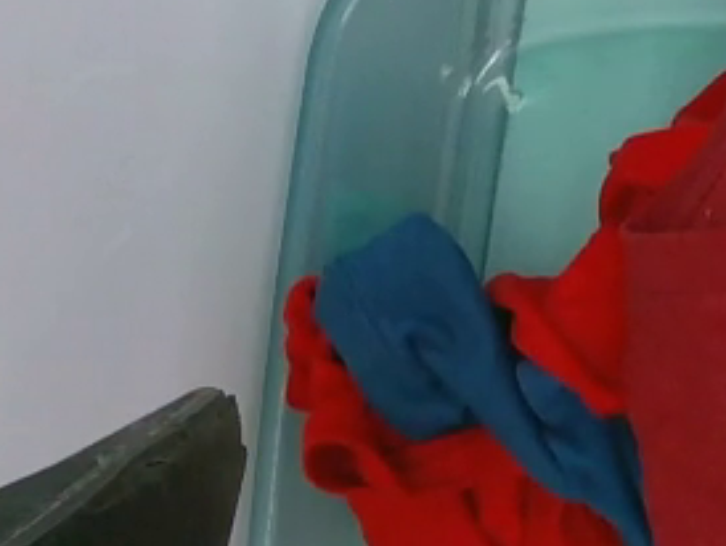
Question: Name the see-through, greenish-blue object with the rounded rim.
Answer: It is a plastic tub.

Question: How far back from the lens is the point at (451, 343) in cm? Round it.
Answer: It's roughly 39 cm from the lens.

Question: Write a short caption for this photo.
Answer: Gripper beside a container of fabric

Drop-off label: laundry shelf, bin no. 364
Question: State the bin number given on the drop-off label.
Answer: The bin number is 364.

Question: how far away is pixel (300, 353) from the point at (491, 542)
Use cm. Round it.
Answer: 11 cm

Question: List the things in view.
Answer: Cloth items, a plastic tub, a dark gripper finger, a white surface

